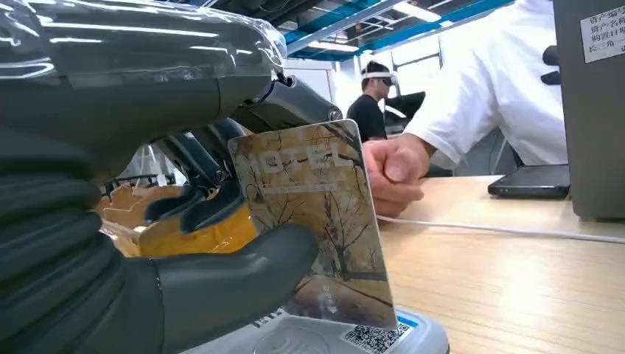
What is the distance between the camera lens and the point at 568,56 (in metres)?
0.23

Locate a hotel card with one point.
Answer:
(317, 222)

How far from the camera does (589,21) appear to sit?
215 millimetres

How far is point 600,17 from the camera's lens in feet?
0.69

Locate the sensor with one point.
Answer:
[354,335]
